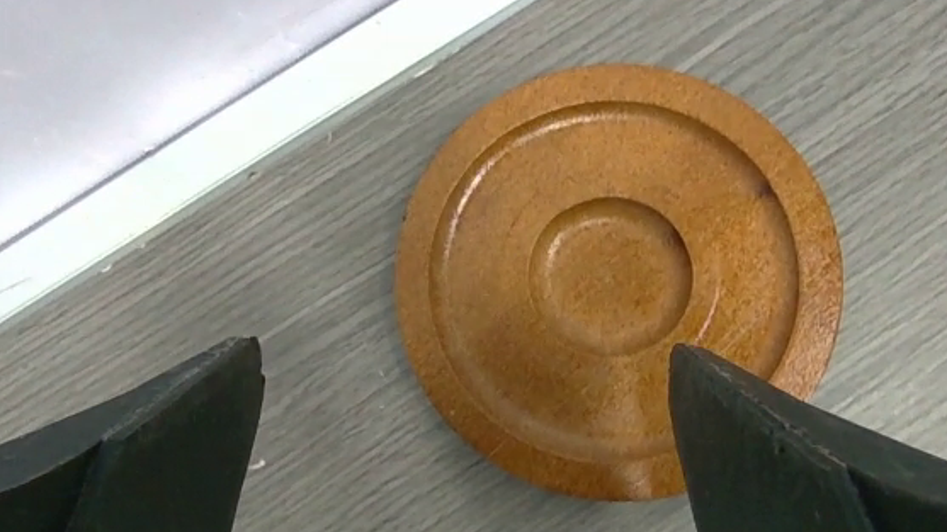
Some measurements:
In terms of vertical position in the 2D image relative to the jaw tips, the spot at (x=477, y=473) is further down.
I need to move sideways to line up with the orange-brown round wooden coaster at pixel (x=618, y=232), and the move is 4 cm to the right.
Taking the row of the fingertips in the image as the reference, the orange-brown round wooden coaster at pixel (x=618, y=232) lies above it.
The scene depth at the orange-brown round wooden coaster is 19 cm.
